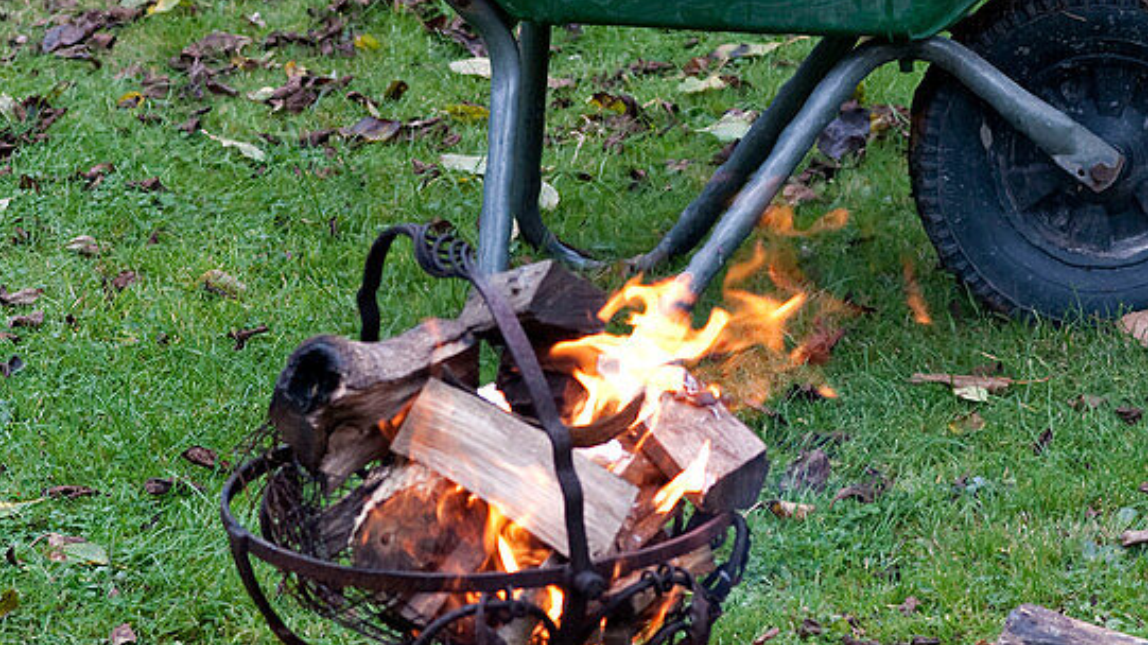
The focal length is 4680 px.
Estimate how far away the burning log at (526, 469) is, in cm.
538.3
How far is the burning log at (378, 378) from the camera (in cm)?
555.1
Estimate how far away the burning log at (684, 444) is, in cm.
565.6
